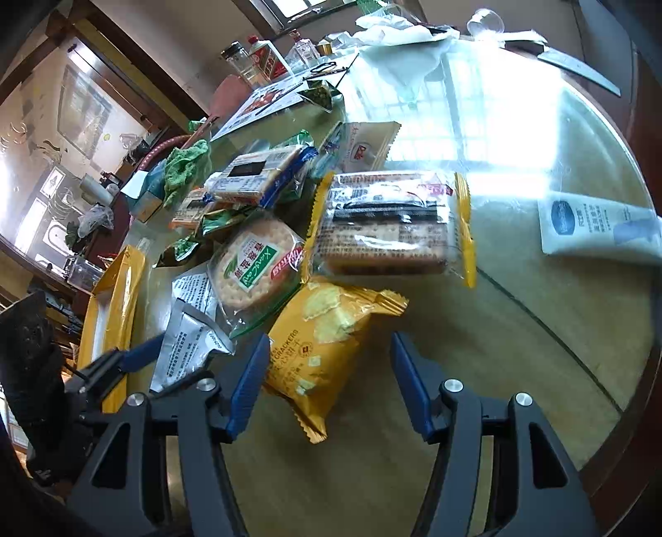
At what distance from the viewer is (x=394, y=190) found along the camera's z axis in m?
0.144

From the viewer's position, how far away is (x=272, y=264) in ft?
0.559

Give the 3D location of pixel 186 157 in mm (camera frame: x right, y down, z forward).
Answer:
(-290, -236, 422)

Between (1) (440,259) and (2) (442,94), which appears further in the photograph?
(2) (442,94)

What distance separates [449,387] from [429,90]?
330mm

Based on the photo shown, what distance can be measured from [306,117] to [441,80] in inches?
7.82

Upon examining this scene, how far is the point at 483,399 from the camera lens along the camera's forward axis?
6.7 cm

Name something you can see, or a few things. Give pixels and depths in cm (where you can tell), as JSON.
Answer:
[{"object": "clear-and-yellow biscuit pack", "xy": [389, 223]}, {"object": "round cracker pack", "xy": [257, 264], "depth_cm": 17.7}, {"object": "white tube", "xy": [599, 223]}, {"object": "yellow cracker bag", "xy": [323, 335], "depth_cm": 11.8}]

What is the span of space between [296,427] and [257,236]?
0.148 metres

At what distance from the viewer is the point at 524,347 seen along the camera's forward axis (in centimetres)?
11.3

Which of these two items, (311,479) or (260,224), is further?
(260,224)

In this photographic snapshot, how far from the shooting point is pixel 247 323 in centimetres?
15.9

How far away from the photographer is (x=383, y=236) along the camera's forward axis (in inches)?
5.22

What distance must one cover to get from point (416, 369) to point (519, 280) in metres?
0.106

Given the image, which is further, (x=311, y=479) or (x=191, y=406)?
(x=311, y=479)

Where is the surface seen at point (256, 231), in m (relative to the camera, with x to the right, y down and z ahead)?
(-0.057, -0.033, 0.195)

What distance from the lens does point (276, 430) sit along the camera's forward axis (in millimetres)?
162

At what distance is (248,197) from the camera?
0.194 m
